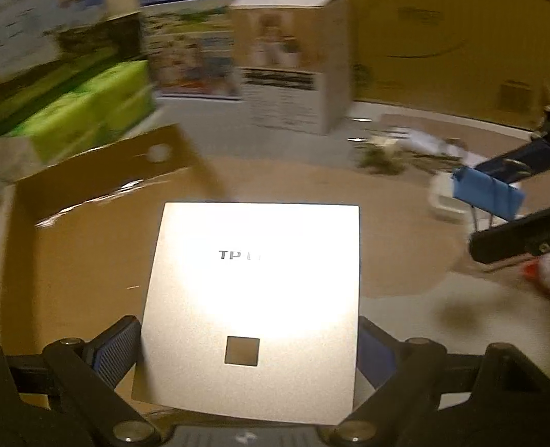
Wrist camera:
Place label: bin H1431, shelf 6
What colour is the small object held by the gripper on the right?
The small object held on the right is blue.
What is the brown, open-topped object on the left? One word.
Box
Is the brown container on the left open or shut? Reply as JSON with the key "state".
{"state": "open"}
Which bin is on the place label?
The bin on the label is H1431.
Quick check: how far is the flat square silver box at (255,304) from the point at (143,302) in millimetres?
~210 mm
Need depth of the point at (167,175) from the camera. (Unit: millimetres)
~462 mm
